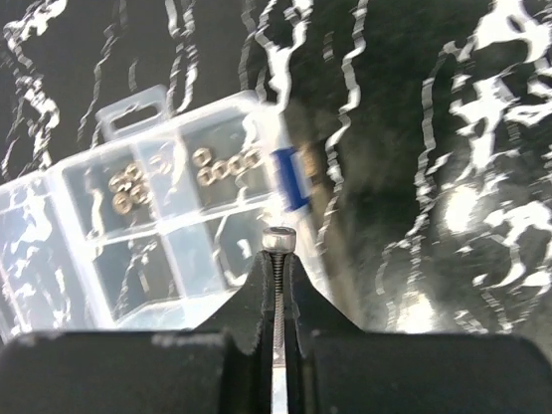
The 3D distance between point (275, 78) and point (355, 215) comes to 0.081 m.
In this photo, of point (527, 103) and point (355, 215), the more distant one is point (355, 215).
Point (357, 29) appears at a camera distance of 0.180 m.
